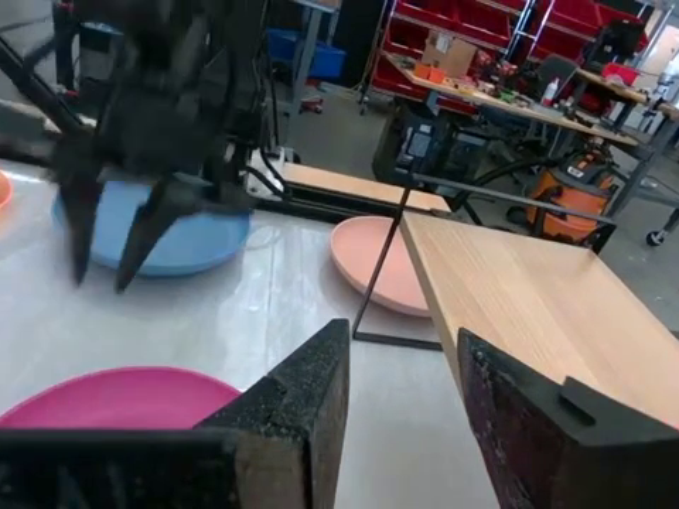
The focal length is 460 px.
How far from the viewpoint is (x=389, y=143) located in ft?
9.64

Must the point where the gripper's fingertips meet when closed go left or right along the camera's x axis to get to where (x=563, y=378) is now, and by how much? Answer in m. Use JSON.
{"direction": "right", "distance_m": 0.111}

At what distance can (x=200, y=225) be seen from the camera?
519mm

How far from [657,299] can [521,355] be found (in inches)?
116.25

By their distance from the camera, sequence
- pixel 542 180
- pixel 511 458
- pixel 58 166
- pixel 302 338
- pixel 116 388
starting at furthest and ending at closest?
1. pixel 542 180
2. pixel 302 338
3. pixel 116 388
4. pixel 58 166
5. pixel 511 458

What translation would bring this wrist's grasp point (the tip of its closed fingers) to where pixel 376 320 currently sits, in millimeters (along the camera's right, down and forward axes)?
(26, 50, 373)

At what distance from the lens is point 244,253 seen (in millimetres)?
522

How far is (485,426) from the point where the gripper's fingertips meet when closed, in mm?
30

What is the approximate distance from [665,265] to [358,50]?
292.2cm

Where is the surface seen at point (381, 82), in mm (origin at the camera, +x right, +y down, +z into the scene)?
(359, -1464, 3902)

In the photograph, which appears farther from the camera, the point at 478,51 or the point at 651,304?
the point at 478,51

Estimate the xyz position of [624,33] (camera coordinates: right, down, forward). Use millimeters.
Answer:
(2267, -1760, 3555)

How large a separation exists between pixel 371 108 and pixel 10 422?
4.40 metres

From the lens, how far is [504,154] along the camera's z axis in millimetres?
3548

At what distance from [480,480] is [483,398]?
31.7 centimetres

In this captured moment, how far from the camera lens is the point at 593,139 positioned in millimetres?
3179

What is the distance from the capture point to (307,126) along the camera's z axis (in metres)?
3.43

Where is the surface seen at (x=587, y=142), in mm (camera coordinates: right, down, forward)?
(1766, -799, 3194)

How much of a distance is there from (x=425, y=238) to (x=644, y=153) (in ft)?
11.12

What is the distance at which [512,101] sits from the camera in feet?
9.51

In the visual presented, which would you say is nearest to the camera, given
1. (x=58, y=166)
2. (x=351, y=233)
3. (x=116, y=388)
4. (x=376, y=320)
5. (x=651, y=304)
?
(x=58, y=166)

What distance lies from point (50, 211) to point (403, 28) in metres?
3.88

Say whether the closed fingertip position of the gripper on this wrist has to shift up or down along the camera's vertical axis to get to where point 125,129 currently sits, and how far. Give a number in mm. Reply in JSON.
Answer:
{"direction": "up", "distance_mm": 93}

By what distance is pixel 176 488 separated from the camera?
37 millimetres

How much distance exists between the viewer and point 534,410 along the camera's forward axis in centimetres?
6.6

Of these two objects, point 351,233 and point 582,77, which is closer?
point 351,233

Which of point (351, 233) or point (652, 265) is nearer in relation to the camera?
point (351, 233)
